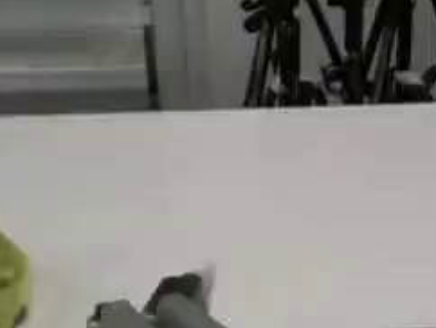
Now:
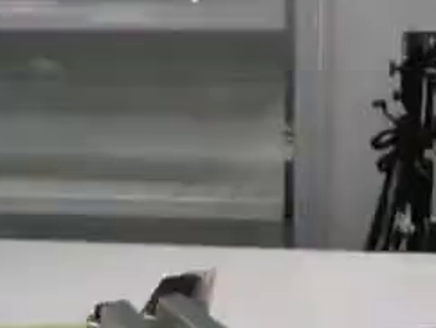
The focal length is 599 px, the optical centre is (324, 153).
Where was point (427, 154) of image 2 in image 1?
[296, 13]
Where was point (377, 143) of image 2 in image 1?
[247, 4]
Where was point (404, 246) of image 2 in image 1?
[277, 104]
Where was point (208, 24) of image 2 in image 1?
out of view
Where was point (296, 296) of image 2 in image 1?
[147, 157]
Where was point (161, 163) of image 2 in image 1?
[14, 33]
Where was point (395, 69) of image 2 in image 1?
out of view
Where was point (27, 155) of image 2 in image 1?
out of view
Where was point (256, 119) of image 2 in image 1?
out of view
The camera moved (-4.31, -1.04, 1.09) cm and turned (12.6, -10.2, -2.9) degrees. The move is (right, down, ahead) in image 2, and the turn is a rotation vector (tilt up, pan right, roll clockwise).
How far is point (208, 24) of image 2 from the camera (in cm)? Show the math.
Same point in image 1: out of view, so can't triangulate
Depth by eye ≈ 113.0 cm
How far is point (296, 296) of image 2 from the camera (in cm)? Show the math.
Same point in image 1: (147, 157)
Lens distortion: small
Without the rotation = (147, 157) rotated by (-12.6, 10.2, 2.9) degrees = (252, 283)
Shift in x = 252 - 296 = -44 px
Pixels from centre = 252 - 324 = -72 px
Depth = (focal length * move right - pixels from centre * move ahead) / shift = (599 * (-4.31) - (-72) * 1.09) / (-44) = (-2581.69 - (-78.48)) / (-44) = -2503.21 / (-44) = 56.9 cm
